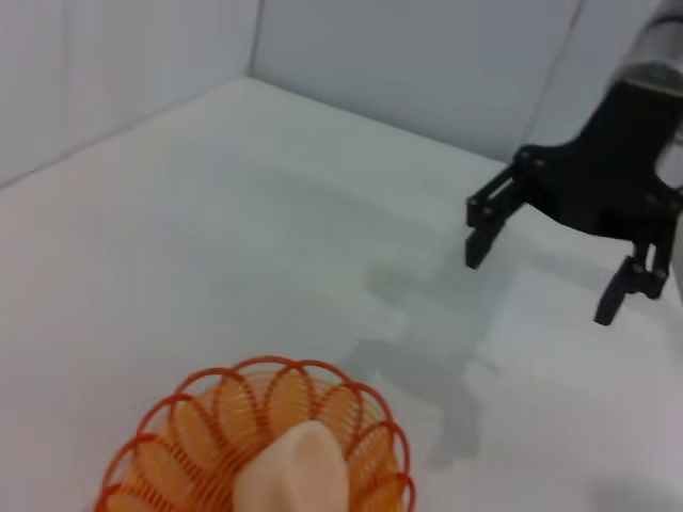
depth of the point at [213, 145] (millimetres): 685
farther of the point at [250, 15] and the pastry at [294, 468]: point at [250, 15]
depth order the point at [522, 364] vs the point at [644, 105] - farther: point at [522, 364]
greater camera distance (the basket at [203, 433], the point at [130, 164]): point at [130, 164]
